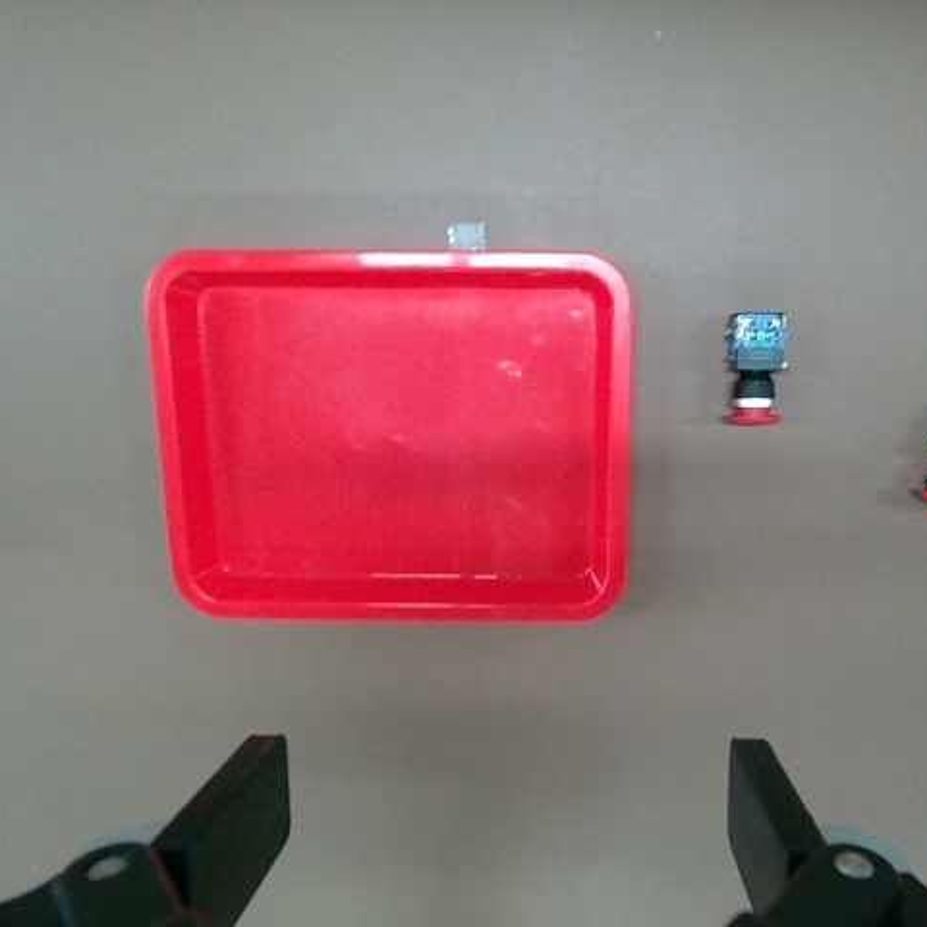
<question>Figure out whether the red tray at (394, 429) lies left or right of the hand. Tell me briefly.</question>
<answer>My answer: left.</answer>
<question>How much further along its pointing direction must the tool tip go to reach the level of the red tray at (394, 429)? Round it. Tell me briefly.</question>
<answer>40 centimeters forward.</answer>
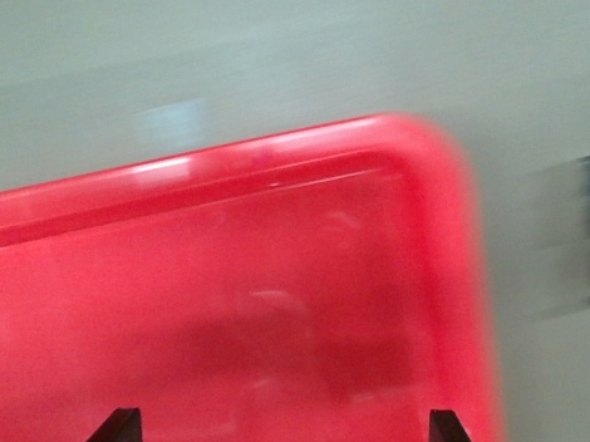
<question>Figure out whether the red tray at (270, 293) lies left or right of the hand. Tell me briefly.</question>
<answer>My answer: left.</answer>
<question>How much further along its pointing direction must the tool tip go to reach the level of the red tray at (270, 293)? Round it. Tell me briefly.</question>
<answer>7 centimeters forward.</answer>
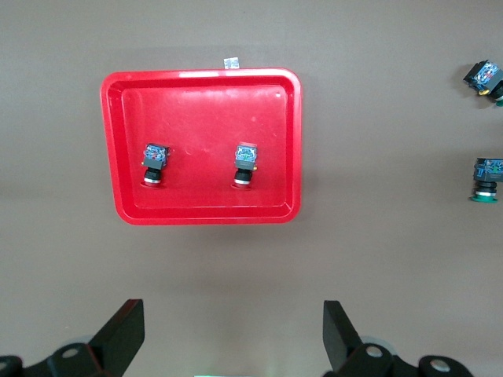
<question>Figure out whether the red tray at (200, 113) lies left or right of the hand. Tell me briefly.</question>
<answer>My answer: left.</answer>
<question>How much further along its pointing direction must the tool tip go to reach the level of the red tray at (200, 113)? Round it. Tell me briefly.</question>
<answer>38 centimeters forward.</answer>
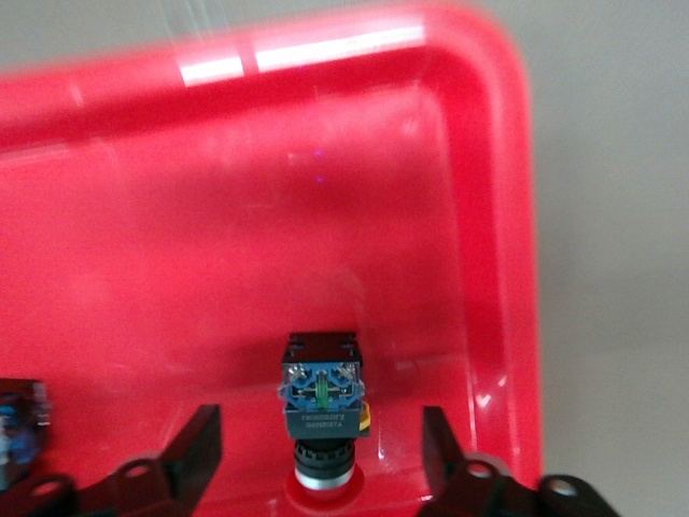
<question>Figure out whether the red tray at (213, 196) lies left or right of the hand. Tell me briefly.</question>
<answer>My answer: left.</answer>
